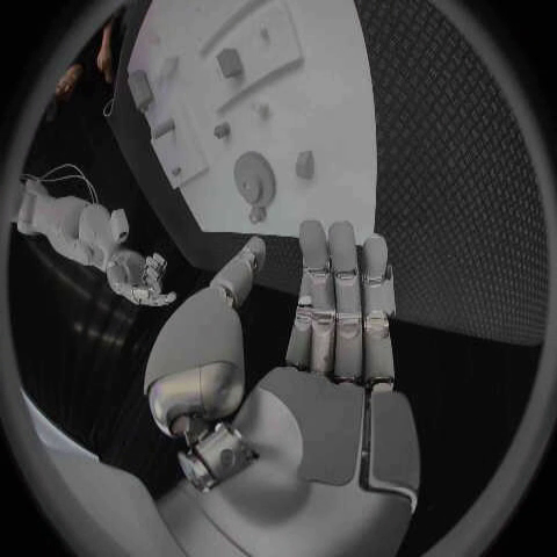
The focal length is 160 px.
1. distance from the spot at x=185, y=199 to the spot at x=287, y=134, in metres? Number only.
0.298
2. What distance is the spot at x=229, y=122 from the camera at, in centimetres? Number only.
15.2
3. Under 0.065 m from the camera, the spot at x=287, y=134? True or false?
false
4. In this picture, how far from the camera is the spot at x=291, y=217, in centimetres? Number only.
20.8
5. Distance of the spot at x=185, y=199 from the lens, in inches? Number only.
12.6
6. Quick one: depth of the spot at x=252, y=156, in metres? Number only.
0.165
